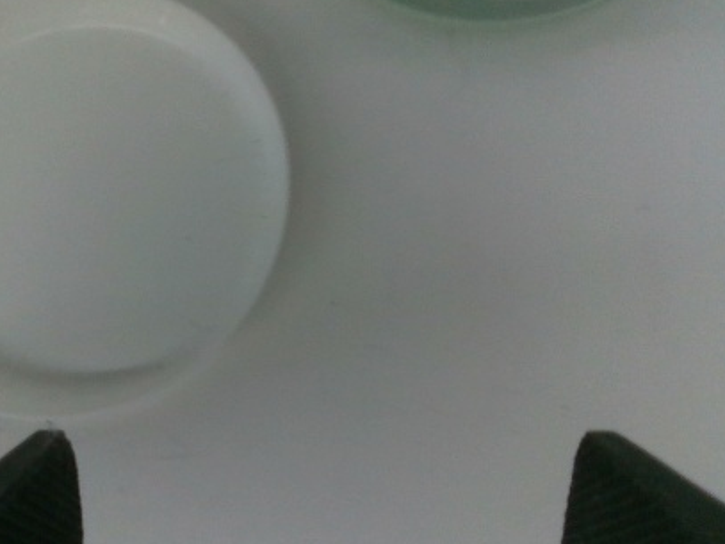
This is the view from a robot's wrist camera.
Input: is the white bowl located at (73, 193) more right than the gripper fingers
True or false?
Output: false
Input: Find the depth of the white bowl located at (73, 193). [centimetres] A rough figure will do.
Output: 35 centimeters
